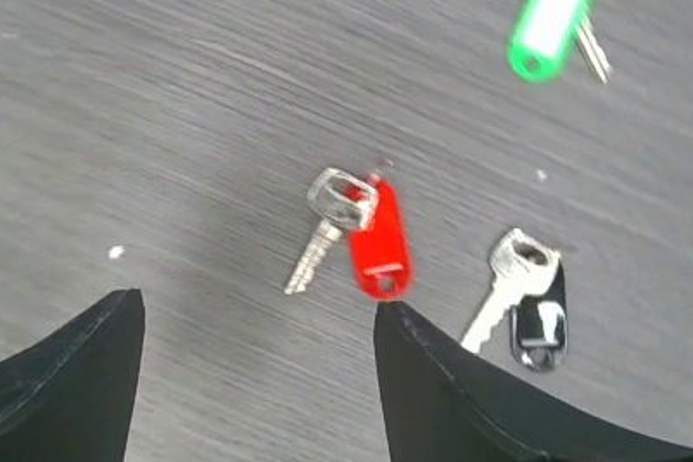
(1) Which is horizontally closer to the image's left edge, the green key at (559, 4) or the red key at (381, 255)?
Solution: the red key
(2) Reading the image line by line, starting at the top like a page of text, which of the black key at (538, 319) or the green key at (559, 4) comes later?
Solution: the black key
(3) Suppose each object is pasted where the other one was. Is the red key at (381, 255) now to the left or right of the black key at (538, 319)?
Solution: right
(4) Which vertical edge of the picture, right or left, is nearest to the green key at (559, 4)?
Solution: right
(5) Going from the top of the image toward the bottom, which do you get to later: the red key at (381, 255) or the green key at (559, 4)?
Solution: the red key
